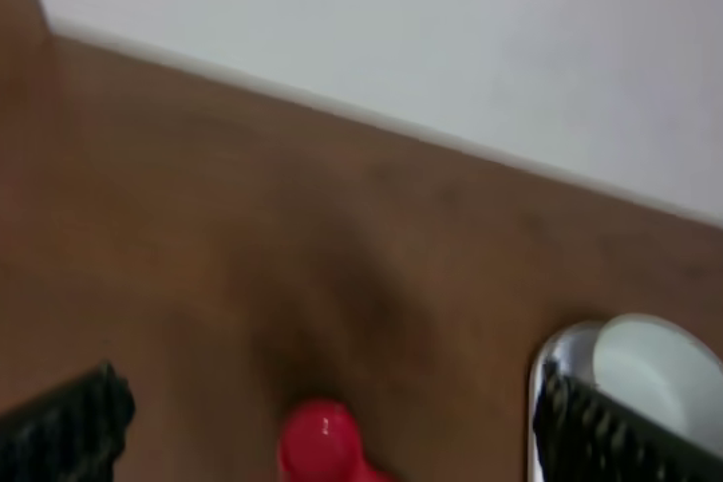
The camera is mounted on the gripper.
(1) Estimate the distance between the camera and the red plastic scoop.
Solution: The range from the camera to the red plastic scoop is 0.346 metres.
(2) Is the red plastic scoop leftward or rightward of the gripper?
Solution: Compared with the jaws, the red plastic scoop is off to the left.
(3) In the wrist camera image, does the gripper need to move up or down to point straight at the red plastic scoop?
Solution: Judging by the wrist camera, the tool tip reaches alignment with the red plastic scoop by moving down.
